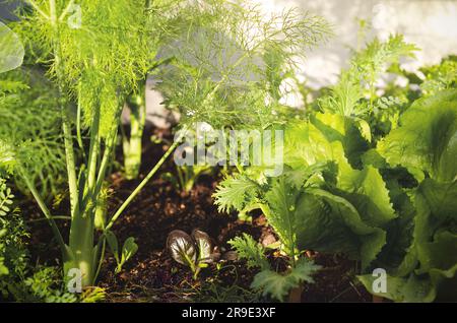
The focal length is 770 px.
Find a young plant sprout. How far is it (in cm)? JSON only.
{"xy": [191, 249], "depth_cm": 115.0}
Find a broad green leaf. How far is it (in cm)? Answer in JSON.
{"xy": [336, 228], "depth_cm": 107.3}
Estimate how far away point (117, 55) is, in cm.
108.5
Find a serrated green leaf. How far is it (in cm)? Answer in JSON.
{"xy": [284, 280], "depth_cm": 96.1}
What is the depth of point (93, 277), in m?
1.121
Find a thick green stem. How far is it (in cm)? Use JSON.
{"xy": [145, 180], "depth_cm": 112.2}
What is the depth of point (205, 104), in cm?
114.2
